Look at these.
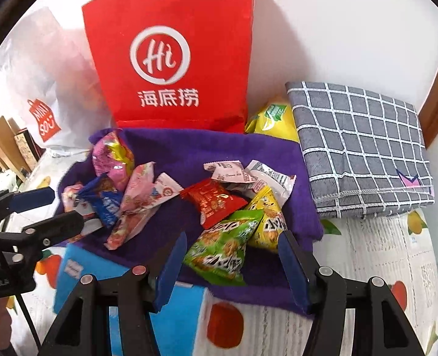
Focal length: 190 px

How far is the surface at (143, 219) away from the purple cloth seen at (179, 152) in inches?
4.8
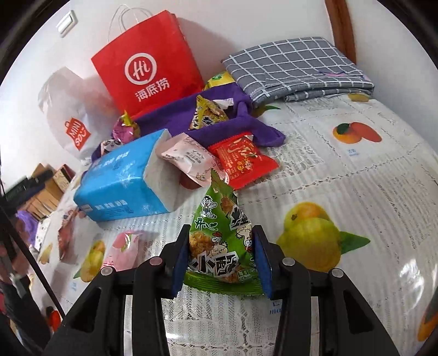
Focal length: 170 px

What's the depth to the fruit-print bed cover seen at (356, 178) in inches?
5.0
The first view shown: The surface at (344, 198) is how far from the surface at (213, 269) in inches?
7.1
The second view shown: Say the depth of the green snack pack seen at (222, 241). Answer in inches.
4.0
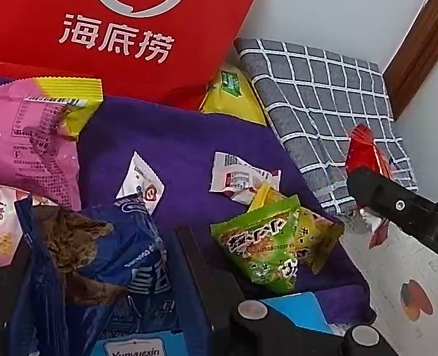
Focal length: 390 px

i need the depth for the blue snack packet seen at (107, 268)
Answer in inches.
4.2
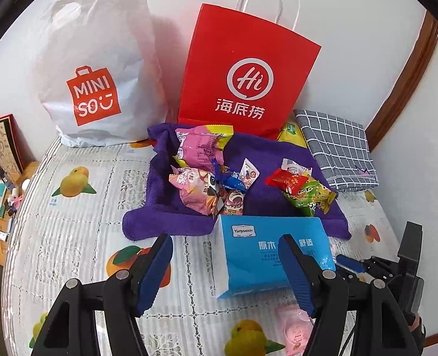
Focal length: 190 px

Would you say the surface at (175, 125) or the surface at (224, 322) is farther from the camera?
surface at (175, 125)
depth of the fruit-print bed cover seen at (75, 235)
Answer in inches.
7.6
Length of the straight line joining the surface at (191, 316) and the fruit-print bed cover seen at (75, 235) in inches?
7.2
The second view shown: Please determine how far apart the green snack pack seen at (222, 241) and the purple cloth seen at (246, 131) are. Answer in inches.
5.3
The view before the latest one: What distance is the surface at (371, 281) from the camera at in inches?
15.1
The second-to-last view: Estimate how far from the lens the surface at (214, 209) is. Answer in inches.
13.3
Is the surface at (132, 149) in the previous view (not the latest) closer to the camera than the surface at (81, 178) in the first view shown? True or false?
False
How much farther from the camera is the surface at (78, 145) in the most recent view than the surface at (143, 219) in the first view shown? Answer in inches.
3.1
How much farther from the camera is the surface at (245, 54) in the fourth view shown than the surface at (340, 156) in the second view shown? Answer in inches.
4.4
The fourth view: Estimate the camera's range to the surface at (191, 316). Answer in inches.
6.6
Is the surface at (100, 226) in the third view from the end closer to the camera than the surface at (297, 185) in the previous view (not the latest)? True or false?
True
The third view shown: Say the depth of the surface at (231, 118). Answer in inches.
15.9
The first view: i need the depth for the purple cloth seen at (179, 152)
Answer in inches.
11.4
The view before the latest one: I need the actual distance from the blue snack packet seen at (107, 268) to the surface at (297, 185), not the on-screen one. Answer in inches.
11.9
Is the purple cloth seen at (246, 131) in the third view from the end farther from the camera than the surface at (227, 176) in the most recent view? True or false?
False
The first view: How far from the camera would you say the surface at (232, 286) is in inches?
5.7
